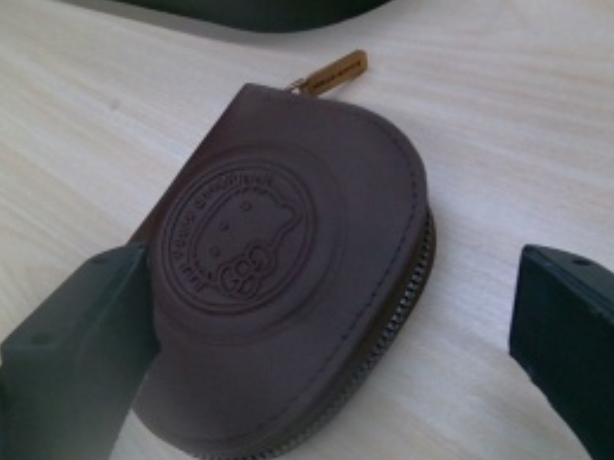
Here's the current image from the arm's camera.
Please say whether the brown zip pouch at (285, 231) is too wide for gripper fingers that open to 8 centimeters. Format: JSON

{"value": true}

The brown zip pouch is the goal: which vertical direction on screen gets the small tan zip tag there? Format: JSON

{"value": "down"}

